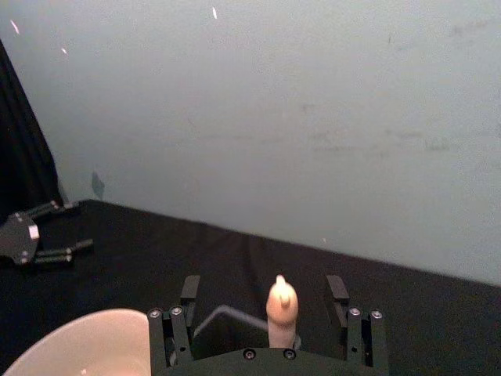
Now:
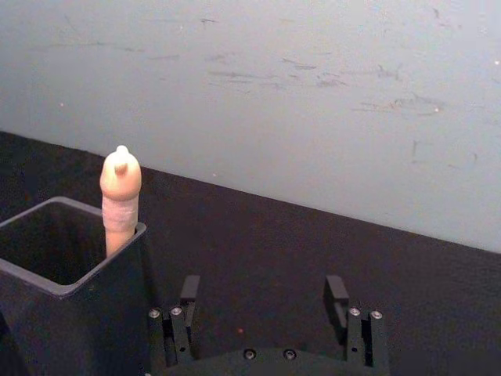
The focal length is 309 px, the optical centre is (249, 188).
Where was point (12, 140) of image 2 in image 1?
[149, 217]
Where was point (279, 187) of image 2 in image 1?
[394, 251]
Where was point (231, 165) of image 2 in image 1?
[341, 231]
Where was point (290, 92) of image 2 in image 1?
[397, 160]
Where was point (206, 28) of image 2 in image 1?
[307, 112]
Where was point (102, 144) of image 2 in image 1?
[219, 216]
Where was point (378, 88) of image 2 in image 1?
out of view
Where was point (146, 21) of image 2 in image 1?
[253, 113]
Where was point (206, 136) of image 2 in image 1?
[314, 205]
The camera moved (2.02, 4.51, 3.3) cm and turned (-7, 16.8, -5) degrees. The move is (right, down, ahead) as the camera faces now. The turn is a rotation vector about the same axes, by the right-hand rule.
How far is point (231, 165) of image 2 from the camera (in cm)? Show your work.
In image 1: (341, 231)
Lens distortion: small
Corrected for the turn = (341, 231) rotated by (7, -16.8, 5) degrees = (245, 195)
Disparity in y = 195 − 165 = 30 px
Pixels from centre = 195 − 188 = 7 px
Depth = (focal length × move down − pixels from centre × move ahead) / disparity = (309 × 4.51 − 7 × 3.3) / 30 = (1393.59 − 23.1) / 30 = 1370.49 / 30 = 45.7 cm
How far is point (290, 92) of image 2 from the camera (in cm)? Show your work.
In image 1: (397, 160)
Lens distortion: small
Corrected for the turn = (397, 160) rotated by (7, -16.8, 5) degrees = (301, 134)
Disparity in y = 134 − 92 = 42 px
Pixels from centre = 134 − 188 = -54 px
Depth = (focal length × move down − pixels from centre × move ahead) / disparity = (309 × 4.51 − (-54) × 3.3) / 42 = (1393.59 − (-178.2)) / 42 = 1571.79 / 42 = 37.4 cm
